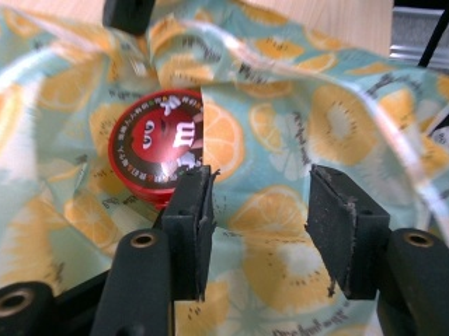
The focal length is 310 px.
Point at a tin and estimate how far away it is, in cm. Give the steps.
Pixel: (150, 143)
Endpoints: (125, 184), (197, 93)
Size in the image = √((197 - 125)² + (184 - 93)²) = 116 px
Physical size ≈ 6.3 cm
Depth = focal length · physical size / size in the image = 310 · 6.3 / 116 = 16.8 cm
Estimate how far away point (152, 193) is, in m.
0.15
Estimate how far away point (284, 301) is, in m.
0.14
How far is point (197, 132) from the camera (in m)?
0.16
